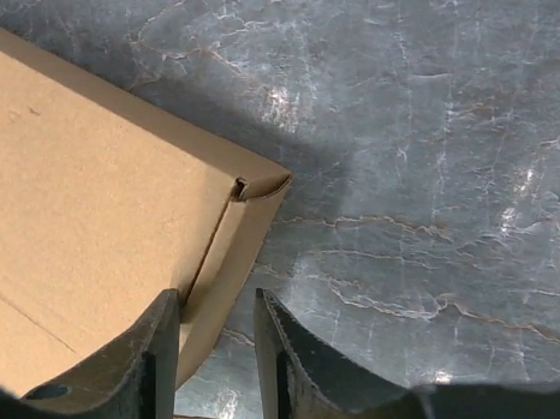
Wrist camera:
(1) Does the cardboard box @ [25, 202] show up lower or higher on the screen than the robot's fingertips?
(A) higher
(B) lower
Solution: A
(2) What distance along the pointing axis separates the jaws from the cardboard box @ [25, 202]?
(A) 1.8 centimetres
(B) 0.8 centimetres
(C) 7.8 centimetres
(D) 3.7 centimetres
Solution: D
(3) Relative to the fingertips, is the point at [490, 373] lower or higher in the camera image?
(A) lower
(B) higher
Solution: A
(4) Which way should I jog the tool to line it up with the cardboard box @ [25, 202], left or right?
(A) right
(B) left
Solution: B
